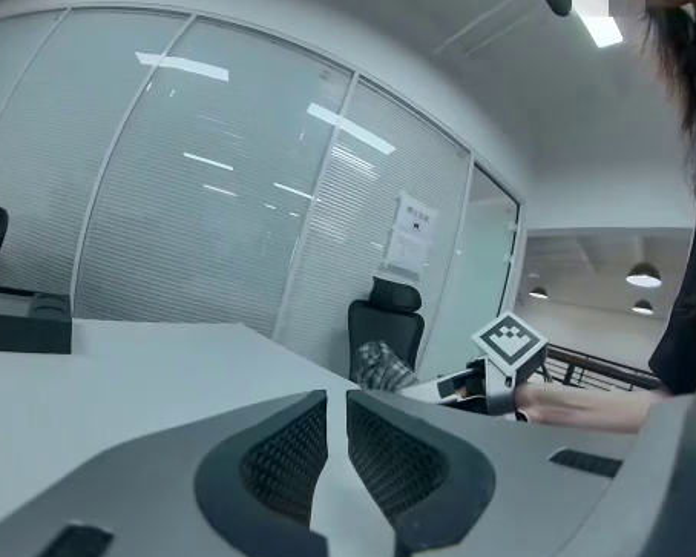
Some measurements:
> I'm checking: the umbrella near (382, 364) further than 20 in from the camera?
No.
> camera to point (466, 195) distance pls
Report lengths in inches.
~62.8 in.
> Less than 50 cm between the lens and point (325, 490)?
Yes.
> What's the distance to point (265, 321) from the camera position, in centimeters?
~111.4 cm.
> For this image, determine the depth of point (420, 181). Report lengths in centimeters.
~142.4 cm.
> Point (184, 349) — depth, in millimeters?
~562 mm.
